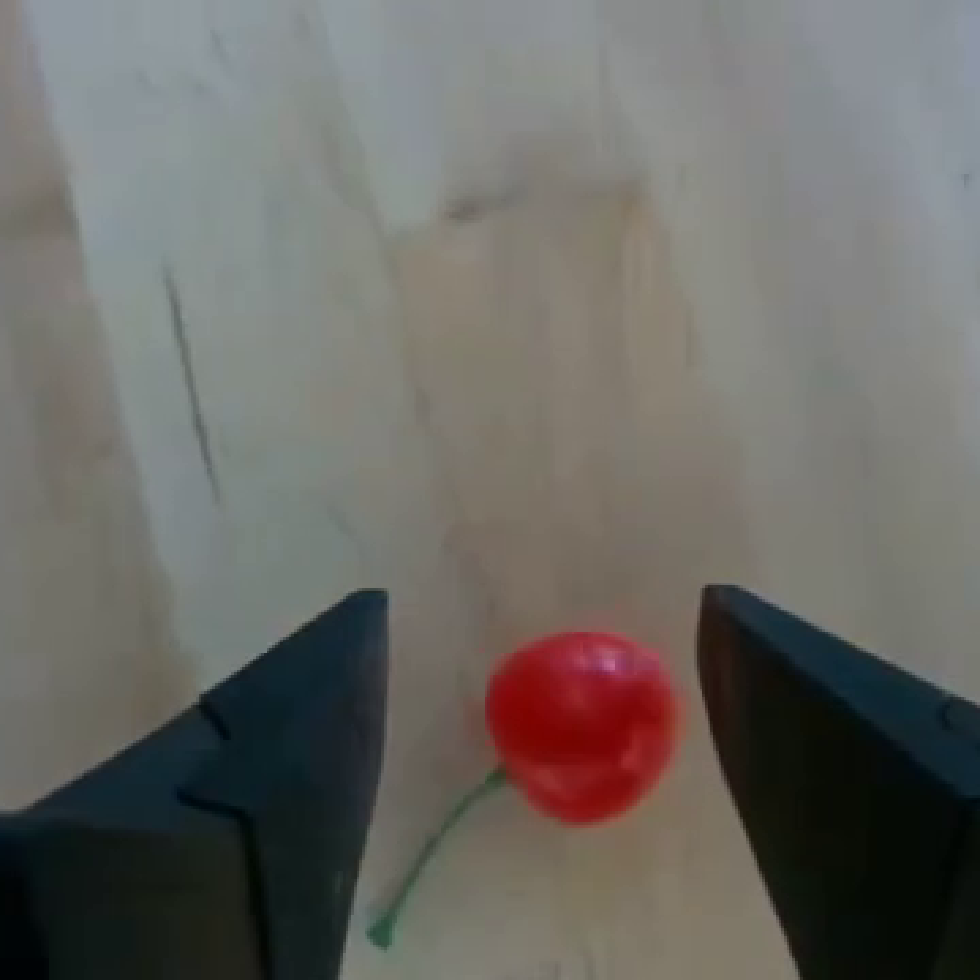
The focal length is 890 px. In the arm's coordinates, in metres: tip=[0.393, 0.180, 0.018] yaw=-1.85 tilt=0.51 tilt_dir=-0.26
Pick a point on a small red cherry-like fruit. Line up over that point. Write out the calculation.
Small red cherry-like fruit: at (578, 703)
Going straight down, the gripper lands at: (558, 634)
Offset right in the image: about 0.003 m
Offset up in the image: about -0.010 m
Image right, in the arm's axes = (cos(yaw), sin(yaw)) = (cos(-1.85), sin(-1.85)) = (-0.276, -0.961)
Image up, in the arm's axes = (-sin(yaw), cos(yaw)) = (0.961, -0.276)
Move = offset right * image right + offset up * image up = 0.003 * (-0.276, -0.961) + (-0.010) * (0.961, -0.276) = (-0.010, 0.000) m
New position = tip + move = (0.393, 0.180) + (-0.010, 0.000) = (0.383, 0.180) m
Length of the move = sqrt((-0.010)^2 + 0.000^2) = 0.010 m
Lined up before the move (within 0.02 m)? 0.010 < 0.02, so yes
